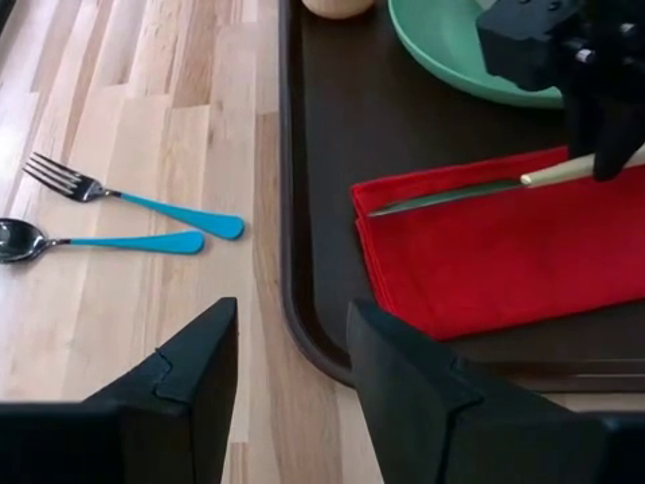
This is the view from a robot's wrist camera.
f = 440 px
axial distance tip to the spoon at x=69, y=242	24 cm
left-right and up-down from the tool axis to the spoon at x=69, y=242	17 cm to the left, 6 cm down
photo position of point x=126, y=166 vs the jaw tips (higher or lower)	higher
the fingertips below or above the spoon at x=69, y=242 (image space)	below
